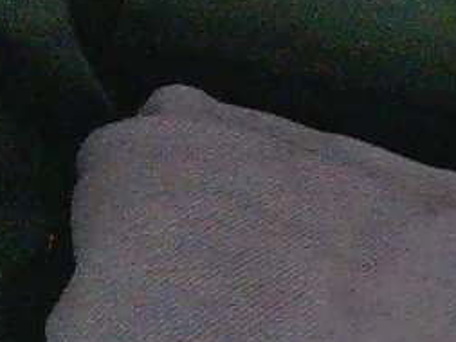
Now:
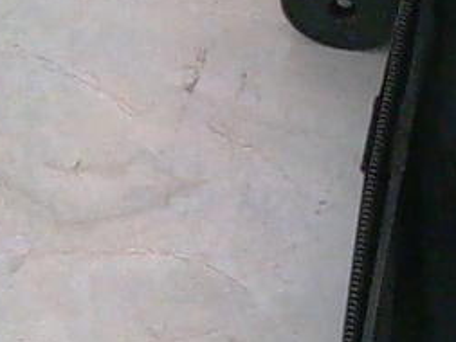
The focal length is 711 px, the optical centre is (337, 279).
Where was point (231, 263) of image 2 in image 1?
out of view
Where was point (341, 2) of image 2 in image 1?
out of view
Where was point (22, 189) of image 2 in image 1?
out of view
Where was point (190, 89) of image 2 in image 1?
out of view
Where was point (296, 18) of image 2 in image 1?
out of view
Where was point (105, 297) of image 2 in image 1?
out of view
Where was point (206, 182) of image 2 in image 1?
out of view
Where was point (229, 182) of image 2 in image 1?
out of view
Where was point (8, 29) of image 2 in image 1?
out of view
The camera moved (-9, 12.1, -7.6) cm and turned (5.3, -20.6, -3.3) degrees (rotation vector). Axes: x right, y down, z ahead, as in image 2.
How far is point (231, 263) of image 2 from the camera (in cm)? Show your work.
Same point in image 1: out of view, so can't triangulate
Estimated depth ~ 30.3 cm
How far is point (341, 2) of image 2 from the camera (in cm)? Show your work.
Same point in image 1: out of view, so can't triangulate
Estimated depth ~ 31.6 cm
